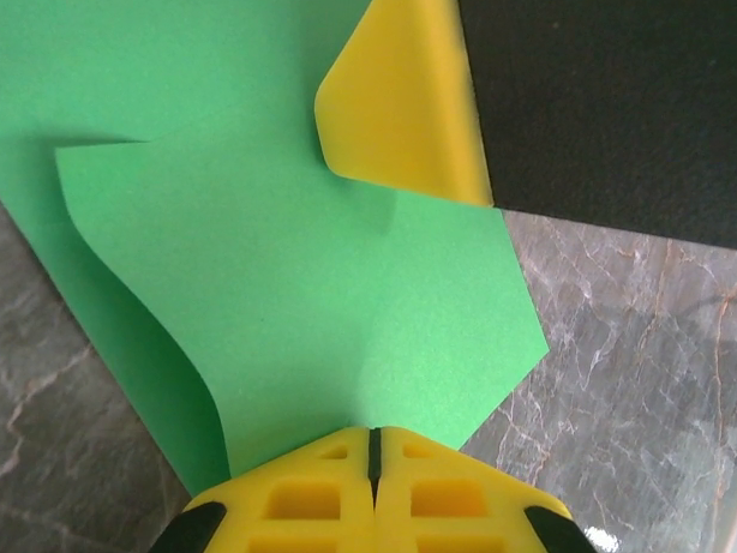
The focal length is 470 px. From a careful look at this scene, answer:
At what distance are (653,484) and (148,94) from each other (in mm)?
199

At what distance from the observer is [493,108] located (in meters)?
0.058

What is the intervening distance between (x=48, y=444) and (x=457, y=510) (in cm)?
6.0

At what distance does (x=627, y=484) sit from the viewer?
16.0 centimetres

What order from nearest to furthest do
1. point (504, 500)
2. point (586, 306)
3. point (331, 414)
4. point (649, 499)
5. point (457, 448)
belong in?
point (504, 500) < point (331, 414) < point (457, 448) < point (586, 306) < point (649, 499)

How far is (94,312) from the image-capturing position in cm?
6.9

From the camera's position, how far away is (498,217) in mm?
122

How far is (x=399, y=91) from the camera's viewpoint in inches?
2.61

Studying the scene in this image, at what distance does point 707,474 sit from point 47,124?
0.840ft

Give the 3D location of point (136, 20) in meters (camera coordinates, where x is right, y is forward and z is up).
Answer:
(-0.036, 0.073, 0.040)

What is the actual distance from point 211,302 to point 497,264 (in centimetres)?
7.4

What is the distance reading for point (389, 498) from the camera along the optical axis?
65 mm

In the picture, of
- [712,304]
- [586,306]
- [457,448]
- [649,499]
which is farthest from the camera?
[712,304]

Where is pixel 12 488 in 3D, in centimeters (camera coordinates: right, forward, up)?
(-4.8, 6.3, -2.9)

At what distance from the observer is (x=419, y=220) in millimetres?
106

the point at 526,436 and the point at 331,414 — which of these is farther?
the point at 526,436

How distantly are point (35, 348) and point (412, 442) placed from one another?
6.0cm

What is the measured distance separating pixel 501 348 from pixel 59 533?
0.321ft

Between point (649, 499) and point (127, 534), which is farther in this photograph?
point (649, 499)

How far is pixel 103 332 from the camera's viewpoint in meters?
0.070

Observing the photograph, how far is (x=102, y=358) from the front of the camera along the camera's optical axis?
7.0 centimetres

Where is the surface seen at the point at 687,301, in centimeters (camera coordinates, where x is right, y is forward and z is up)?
(13.0, 19.1, -1.0)

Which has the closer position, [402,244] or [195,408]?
[195,408]
